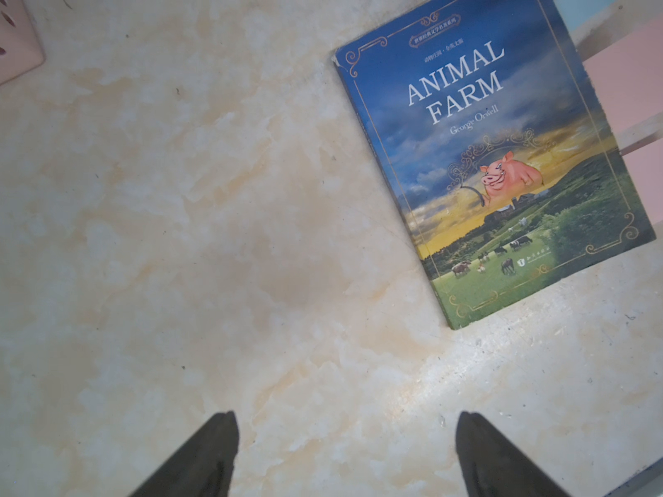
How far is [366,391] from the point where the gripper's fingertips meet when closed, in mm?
118

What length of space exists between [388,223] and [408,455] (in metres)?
0.159

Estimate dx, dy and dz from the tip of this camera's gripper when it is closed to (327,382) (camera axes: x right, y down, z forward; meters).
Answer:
(-0.003, 0.039, 0.107)

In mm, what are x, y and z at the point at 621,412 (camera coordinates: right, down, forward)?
(210, 111, 195)

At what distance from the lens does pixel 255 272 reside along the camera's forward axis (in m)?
0.205

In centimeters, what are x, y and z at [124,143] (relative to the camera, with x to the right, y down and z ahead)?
(-15.4, -7.3, 21.1)

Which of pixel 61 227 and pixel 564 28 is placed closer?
pixel 564 28

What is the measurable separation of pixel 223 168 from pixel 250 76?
0.066m

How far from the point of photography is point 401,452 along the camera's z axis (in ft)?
0.651

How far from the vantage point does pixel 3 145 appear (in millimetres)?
213

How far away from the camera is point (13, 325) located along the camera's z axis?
0.687ft

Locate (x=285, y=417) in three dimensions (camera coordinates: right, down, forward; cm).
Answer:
(-3.3, 11.7, 20.1)

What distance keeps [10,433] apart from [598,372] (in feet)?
1.437

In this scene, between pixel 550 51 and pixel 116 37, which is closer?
pixel 550 51

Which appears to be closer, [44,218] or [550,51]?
[550,51]

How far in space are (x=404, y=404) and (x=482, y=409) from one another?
0.185 ft

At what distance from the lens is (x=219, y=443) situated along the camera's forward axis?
0.260 feet

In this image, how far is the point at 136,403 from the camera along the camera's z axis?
0.673 feet

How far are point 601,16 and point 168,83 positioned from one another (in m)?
0.319

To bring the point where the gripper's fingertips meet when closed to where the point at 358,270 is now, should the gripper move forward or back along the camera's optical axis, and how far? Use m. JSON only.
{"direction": "forward", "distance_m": 0.109}

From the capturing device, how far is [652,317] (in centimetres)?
19.6

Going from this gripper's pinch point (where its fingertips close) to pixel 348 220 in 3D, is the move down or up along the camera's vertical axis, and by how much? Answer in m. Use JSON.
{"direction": "up", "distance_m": 0.072}

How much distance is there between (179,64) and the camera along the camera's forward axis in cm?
21.1

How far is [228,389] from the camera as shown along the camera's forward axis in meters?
0.203

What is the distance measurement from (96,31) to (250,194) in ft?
0.535
